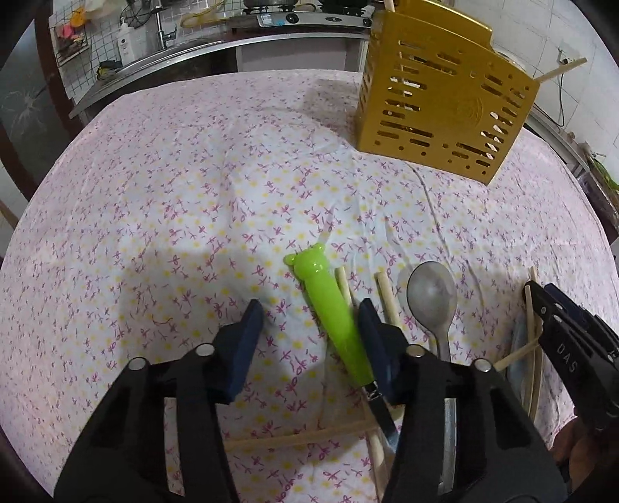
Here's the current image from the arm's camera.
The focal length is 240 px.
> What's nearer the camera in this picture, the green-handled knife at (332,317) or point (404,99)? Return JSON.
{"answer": "green-handled knife at (332,317)"}
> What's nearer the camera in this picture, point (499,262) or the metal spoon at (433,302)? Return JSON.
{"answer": "metal spoon at (433,302)"}
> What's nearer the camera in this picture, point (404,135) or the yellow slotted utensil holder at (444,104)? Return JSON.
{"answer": "yellow slotted utensil holder at (444,104)"}
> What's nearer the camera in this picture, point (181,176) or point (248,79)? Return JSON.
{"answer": "point (181,176)"}
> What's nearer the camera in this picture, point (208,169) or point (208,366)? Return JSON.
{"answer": "point (208,366)"}
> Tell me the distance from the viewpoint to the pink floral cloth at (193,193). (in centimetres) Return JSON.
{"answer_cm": 16.2}
